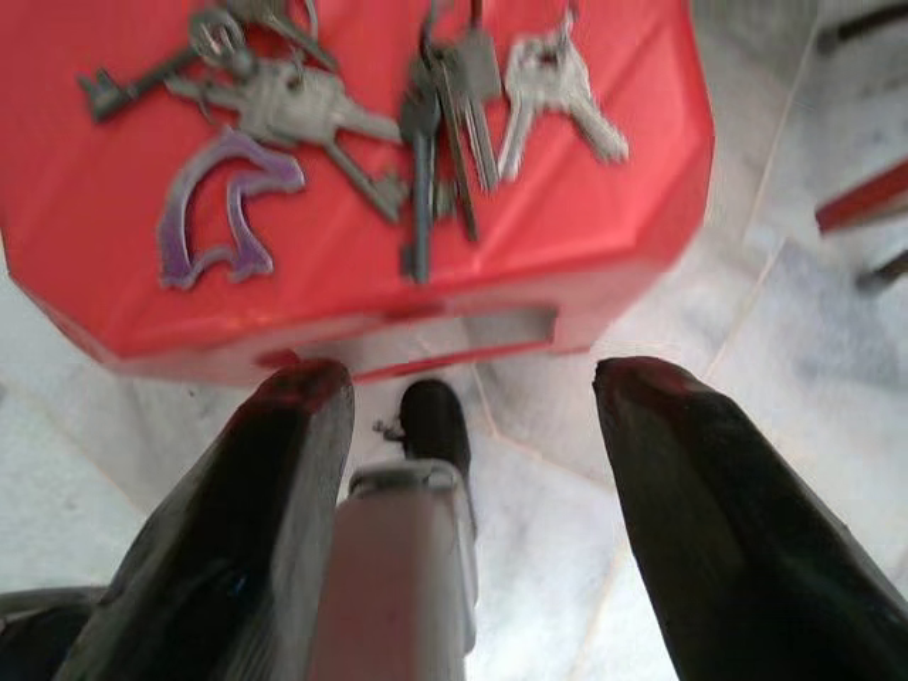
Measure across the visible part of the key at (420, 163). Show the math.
Physical size ~ 7.0 cm
Edge pixels: (420, 74), (420, 283)
Size in the image = 283 - 74 = 209 px
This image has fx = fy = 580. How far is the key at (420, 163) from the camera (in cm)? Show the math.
Depth = focal length * physical size / size in the image = 580 * 7.0 / 209 = 19.4 cm
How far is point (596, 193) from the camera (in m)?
0.20
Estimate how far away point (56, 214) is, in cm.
21.2
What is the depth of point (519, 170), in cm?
19.7
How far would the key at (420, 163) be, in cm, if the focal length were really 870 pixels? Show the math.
Depth = focal length * physical size / size in the image = 870 * 7.0 / 209 = 29.1 cm
